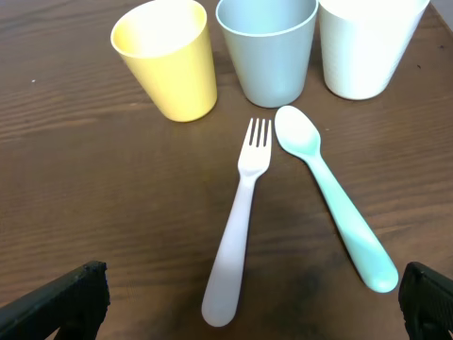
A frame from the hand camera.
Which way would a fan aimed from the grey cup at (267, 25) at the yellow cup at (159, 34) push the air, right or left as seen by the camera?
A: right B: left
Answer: B: left
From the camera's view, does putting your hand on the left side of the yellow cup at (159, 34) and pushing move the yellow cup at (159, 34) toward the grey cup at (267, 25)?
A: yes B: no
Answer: A: yes
